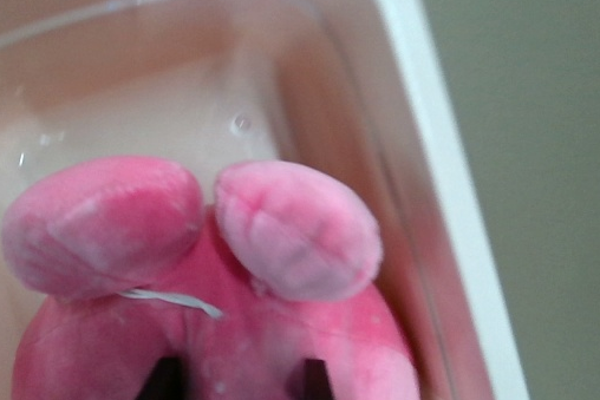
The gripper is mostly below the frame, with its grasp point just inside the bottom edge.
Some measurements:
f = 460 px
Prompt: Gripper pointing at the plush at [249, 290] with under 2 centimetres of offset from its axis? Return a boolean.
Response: false

